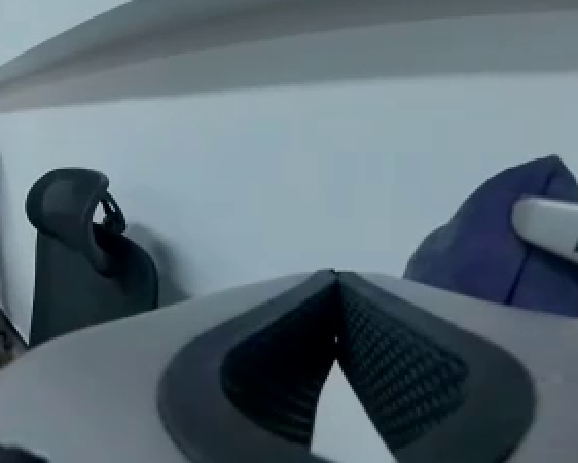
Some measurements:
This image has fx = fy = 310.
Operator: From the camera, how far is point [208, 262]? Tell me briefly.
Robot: Point [208, 262] has a depth from the camera of 71.2 centimeters.
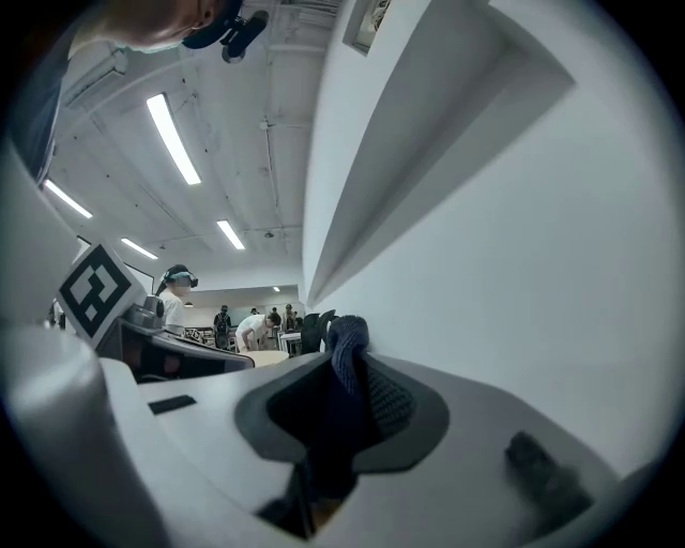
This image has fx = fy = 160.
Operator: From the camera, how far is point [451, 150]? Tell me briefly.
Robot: Point [451, 150] has a depth from the camera of 25.7 centimeters.
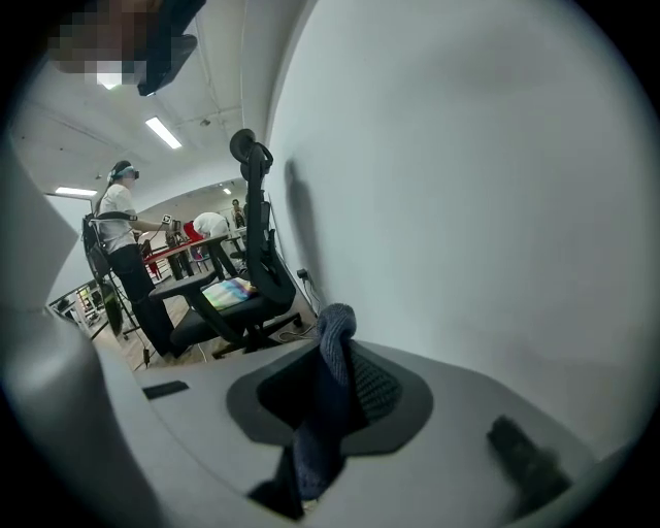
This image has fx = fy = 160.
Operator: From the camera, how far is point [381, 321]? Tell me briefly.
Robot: Point [381, 321] has a depth from the camera of 33.9 centimeters.
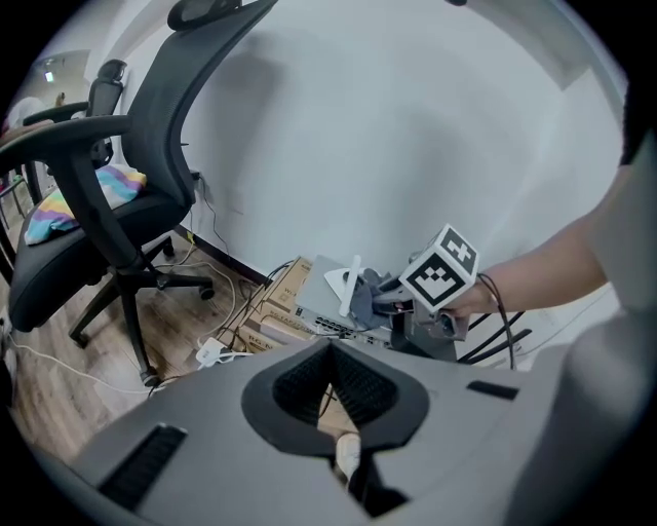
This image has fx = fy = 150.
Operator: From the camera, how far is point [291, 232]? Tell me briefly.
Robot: Point [291, 232] has a depth from the camera of 54.1 centimeters.
